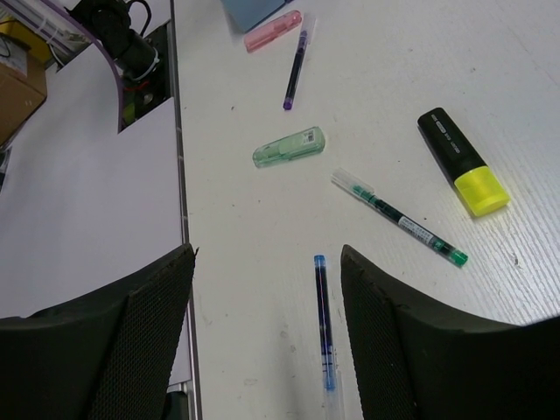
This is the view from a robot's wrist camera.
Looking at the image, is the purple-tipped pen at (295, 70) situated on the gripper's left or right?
Pretty sure it's right.
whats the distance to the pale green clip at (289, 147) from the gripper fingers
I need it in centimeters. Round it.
That's about 24 centimeters.
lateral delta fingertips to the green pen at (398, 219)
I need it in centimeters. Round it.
For the green pen at (398, 219): 11 centimeters right.
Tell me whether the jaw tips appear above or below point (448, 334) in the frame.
The jaw tips appear above point (448, 334) in the frame.
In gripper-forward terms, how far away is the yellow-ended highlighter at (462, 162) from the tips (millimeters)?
Close to 124 millimeters.
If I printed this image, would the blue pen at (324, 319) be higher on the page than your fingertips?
Nope.
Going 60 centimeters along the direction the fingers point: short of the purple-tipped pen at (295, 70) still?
Nope.
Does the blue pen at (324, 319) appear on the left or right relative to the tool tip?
From what I can see, right.
